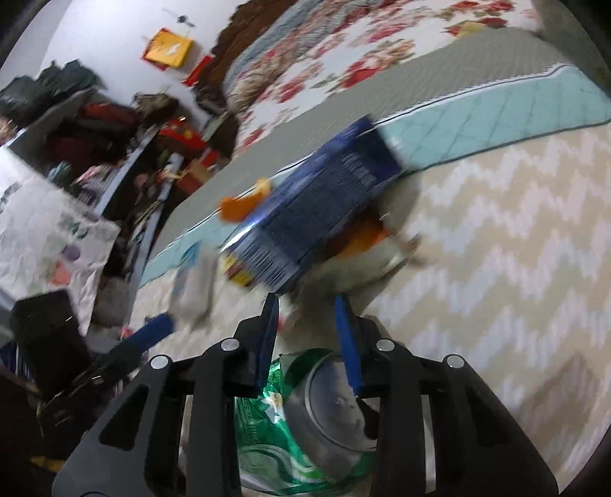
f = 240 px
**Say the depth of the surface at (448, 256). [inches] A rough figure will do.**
Approx. 5 in

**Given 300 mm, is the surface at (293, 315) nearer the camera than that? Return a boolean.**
True

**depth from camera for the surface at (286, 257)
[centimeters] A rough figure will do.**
Approx. 13 cm

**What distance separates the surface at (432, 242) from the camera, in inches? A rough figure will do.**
Approx. 5 in

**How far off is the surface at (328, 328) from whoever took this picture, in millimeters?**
Approx. 147 mm

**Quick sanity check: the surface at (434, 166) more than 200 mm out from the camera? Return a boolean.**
False

